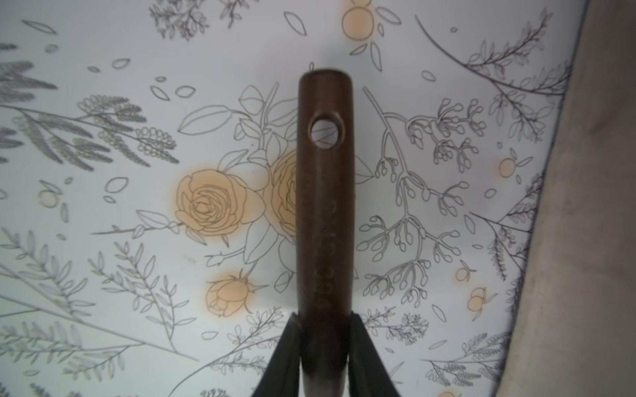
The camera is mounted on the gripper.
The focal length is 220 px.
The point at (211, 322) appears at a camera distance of 10.3 centimetres.
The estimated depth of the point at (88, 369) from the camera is 9.8 centimetres.
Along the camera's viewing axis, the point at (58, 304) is 9.1 centimetres out.
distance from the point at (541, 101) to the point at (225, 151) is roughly 15.0 centimetres
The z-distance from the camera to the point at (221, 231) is 9.6 centimetres.
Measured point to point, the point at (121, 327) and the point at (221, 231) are 5.9 centimetres apart.
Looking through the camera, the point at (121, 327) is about 9.7 centimetres away.
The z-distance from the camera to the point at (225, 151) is 9.1 centimetres.
